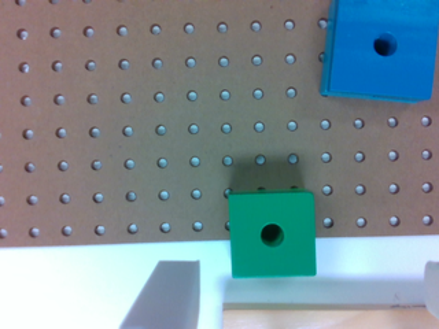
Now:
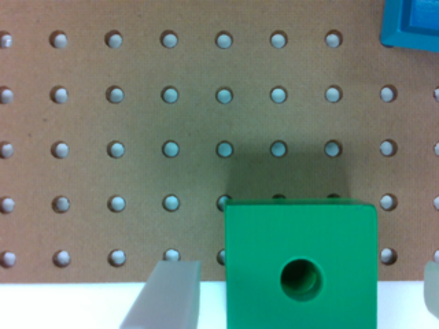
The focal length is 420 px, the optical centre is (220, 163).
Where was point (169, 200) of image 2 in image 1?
[195, 192]
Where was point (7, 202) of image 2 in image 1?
[98, 195]
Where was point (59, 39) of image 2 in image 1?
[126, 97]
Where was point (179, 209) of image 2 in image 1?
[201, 197]
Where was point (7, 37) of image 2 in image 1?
[94, 96]
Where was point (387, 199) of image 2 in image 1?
[327, 188]
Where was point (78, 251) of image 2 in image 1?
[142, 224]
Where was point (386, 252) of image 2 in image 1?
[327, 220]
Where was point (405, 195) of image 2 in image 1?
[337, 185]
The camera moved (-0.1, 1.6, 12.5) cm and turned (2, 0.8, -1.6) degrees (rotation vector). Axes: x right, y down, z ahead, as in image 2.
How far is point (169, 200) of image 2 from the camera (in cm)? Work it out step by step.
Match in image 1: (195, 192)
Lens distortion: small
Corrected for the turn = (195, 192) rotated by (-2, -0.8, 1.6) degrees = (188, 206)
Parallax in x = 188 - 169 = 19 px
Pixels from centre = 188 - 220 = -32 px
Depth = (focal length * move right - pixels from centre * move ahead) / parallax = (420 * (-0.1) - (-32) * 12.5) / 19 = (-42 - (-400)) / 19 = 358 / 19 = 18.8 cm
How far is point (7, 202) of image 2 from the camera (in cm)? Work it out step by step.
Match in image 1: (98, 195)
Lens distortion: small
Corrected for the turn = (98, 195) rotated by (-2, -0.8, 1.6) degrees = (90, 206)
Parallax in x = 90 - 7 = 83 px
Pixels from centre = 90 - 220 = -130 px
Depth = (focal length * move right - pixels from centre * move ahead) / parallax = (420 * (-0.1) - (-130) * 12.5) / 83 = (-42 - (-1625)) / 83 = 1583 / 83 = 19.1 cm
